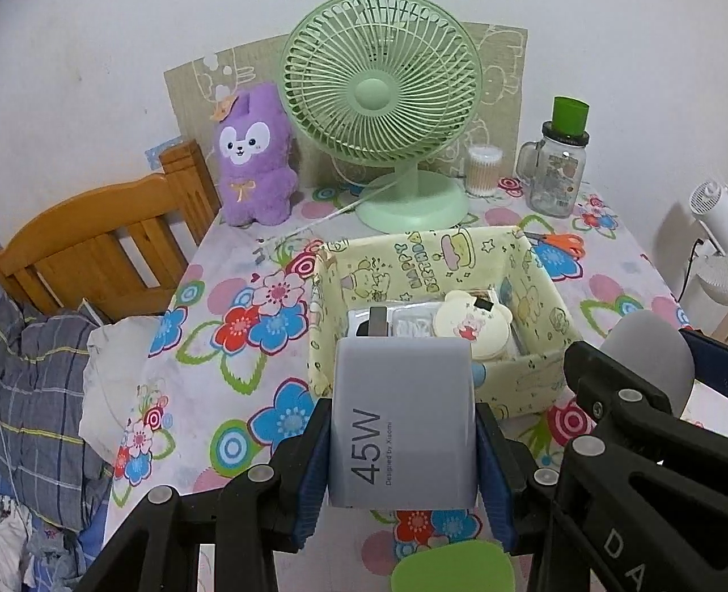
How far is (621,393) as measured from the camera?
6.9 centimetres

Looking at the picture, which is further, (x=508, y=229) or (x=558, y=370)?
(x=508, y=229)

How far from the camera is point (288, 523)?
0.062m

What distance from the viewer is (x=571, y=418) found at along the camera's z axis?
0.868 ft

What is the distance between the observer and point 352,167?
0.589m

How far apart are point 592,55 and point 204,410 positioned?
76.4 cm

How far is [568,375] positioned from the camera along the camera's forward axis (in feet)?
0.360

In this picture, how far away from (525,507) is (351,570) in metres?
0.225

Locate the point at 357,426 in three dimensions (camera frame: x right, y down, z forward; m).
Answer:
(-0.002, 0.039, 0.099)

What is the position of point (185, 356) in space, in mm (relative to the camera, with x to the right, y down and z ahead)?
(-217, 69, 376)

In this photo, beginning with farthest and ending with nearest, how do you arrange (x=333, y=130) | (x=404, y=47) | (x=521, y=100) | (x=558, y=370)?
1. (x=521, y=100)
2. (x=333, y=130)
3. (x=404, y=47)
4. (x=558, y=370)

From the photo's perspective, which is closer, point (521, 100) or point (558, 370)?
point (558, 370)

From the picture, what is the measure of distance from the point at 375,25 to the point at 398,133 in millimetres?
121

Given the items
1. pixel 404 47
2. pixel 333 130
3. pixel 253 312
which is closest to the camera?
pixel 404 47

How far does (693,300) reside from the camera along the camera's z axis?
0.832 m

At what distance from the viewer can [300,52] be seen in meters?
0.290

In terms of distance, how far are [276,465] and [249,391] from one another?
10.96 inches

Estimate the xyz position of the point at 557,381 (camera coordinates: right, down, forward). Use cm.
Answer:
(14.7, 6.5, 23.2)

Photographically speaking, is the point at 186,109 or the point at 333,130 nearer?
the point at 333,130

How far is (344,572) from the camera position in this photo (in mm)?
206

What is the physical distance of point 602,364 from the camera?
0.294ft

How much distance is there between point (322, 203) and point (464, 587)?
549 millimetres

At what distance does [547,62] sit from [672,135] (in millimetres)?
343
